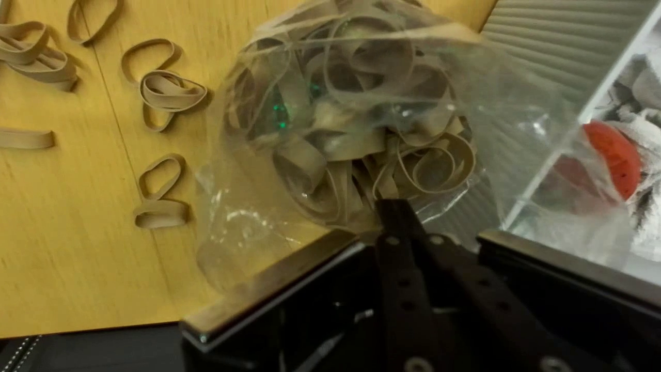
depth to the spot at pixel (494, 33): 29 cm
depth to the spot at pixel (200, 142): 35 cm
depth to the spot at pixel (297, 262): 11 cm
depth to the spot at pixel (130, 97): 32 cm
